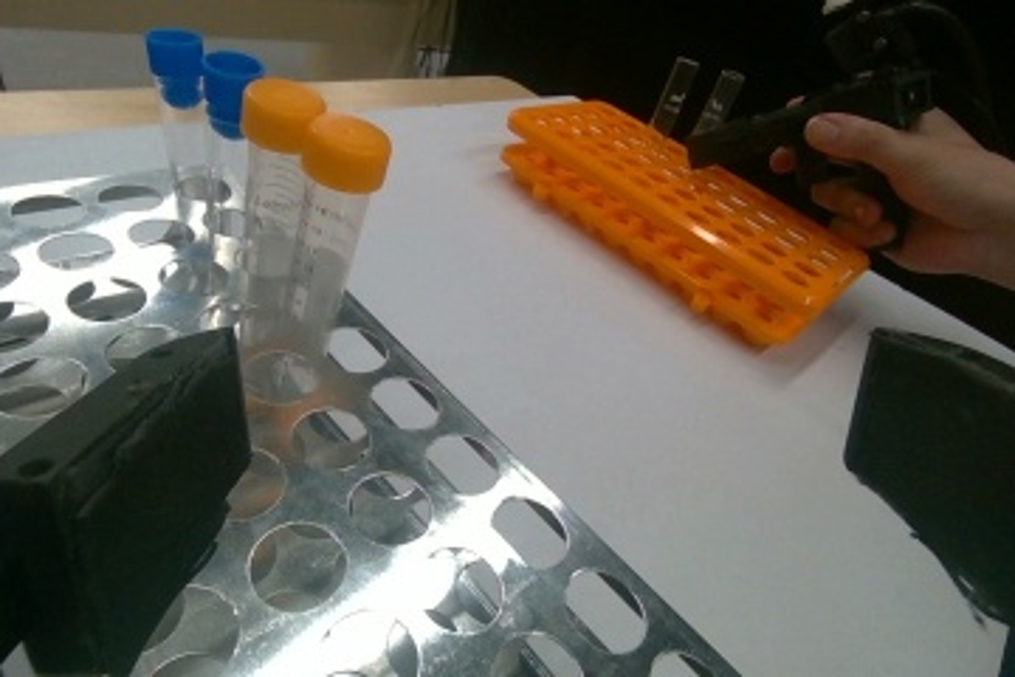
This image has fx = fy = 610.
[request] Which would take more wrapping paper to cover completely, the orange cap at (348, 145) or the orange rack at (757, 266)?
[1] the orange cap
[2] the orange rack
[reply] 2
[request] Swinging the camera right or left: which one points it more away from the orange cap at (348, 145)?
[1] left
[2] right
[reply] 2
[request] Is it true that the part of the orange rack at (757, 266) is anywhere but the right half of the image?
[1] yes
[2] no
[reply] 2
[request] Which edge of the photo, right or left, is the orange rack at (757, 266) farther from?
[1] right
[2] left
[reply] 2
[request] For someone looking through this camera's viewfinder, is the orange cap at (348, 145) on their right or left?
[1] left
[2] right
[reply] 1
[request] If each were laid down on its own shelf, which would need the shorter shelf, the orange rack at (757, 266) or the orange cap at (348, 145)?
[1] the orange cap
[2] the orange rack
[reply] 1
